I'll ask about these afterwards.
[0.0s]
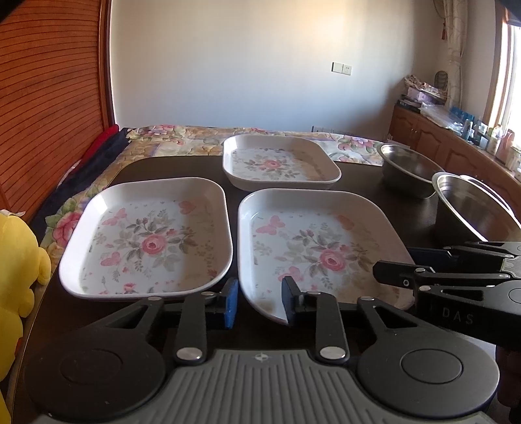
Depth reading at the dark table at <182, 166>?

approximately 31.7 cm

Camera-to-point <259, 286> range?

approximately 17.7 cm

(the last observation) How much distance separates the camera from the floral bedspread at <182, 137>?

approximately 110.4 cm

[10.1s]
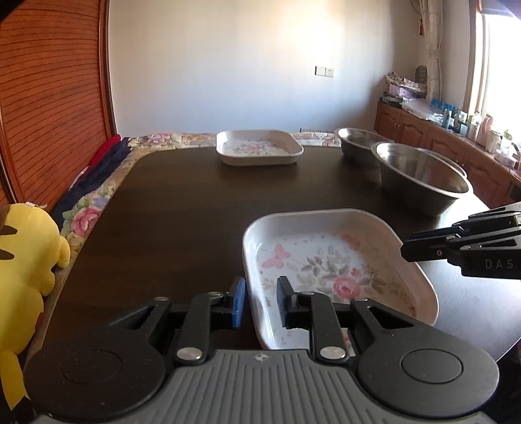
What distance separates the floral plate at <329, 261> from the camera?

approximately 20.4 cm

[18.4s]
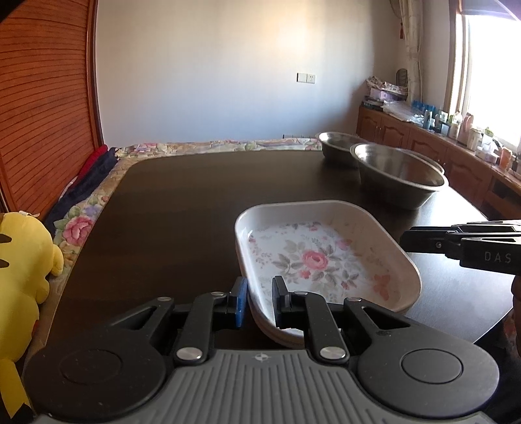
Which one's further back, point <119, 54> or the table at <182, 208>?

point <119, 54>

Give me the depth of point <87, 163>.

approximately 88.7 cm

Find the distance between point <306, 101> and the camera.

approximately 199.4 cm

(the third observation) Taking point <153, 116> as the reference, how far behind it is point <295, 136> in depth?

approximately 34.5 cm

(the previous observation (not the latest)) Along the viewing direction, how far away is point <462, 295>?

approximately 18.3 cm

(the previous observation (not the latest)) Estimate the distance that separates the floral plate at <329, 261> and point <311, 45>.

approximately 214.7 cm

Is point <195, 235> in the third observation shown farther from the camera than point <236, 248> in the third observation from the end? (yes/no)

yes

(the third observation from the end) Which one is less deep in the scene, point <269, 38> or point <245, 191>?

point <245, 191>

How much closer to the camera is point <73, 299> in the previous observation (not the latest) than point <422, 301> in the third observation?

2.6 cm

